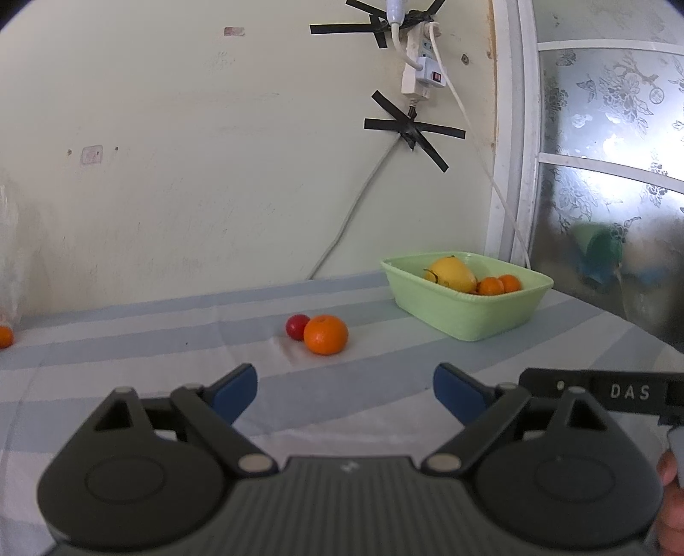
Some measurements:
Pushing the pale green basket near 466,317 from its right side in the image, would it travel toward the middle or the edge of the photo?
the middle
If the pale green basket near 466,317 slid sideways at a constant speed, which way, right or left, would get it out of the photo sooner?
right
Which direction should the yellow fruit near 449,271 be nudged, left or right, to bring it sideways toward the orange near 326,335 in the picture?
left
